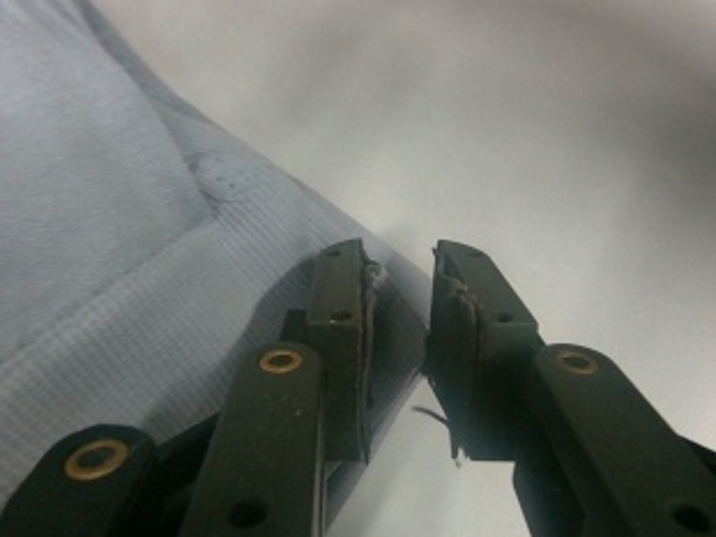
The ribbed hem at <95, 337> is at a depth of 89 millimeters.
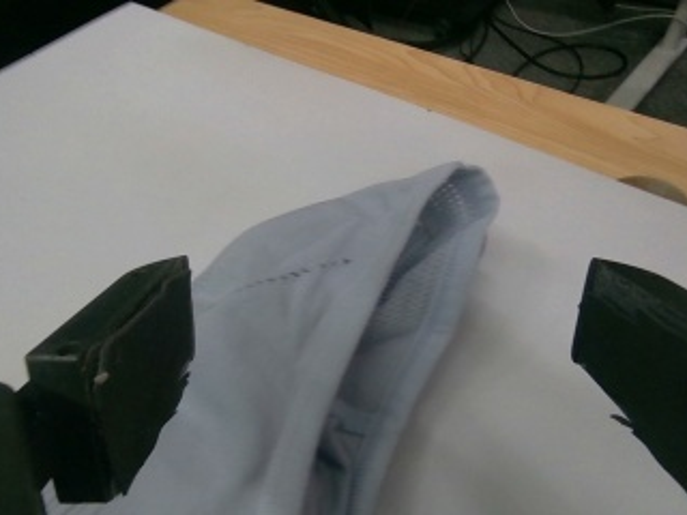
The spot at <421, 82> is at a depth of 400 millimeters.
